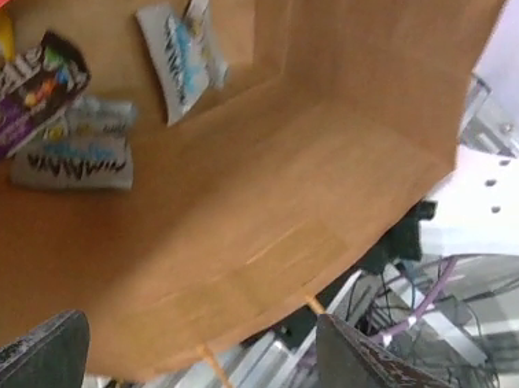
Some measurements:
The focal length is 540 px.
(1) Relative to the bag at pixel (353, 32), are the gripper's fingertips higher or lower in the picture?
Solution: Lower.
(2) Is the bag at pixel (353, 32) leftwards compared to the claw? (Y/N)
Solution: N.
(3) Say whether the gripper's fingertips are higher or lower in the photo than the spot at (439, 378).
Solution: Higher.
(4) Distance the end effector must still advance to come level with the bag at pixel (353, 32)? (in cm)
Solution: 28.4
